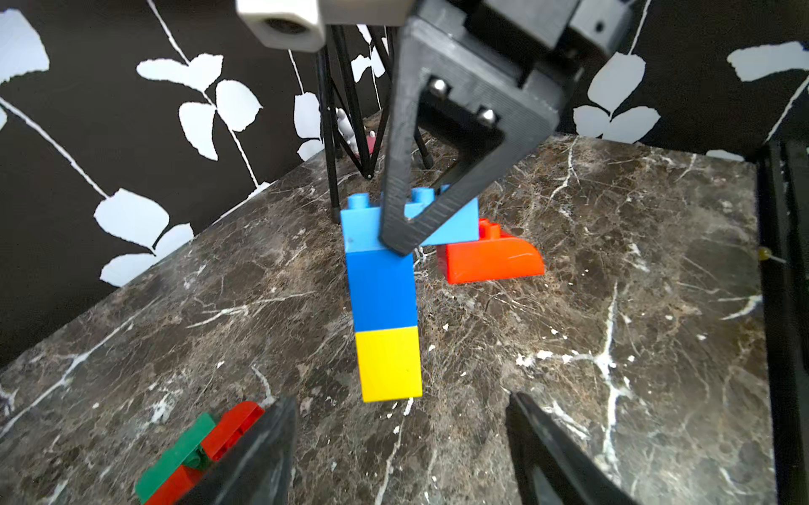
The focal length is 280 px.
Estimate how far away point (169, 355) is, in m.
0.342
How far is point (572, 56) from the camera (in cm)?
9.7
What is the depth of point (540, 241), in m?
0.382
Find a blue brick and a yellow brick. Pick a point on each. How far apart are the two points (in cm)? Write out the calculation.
Blue brick: at (380, 272), depth: about 13.4 cm
Yellow brick: at (389, 360), depth: about 14.5 cm
Difference across the image: about 4.3 cm
Depth difference = 14.5 - 13.4 = 1.1 cm
Straight-line distance = sqrt(difference across the image^2 + depth difference^2) = sqrt(4.3^2 + 1.1^2) = 4.4 cm
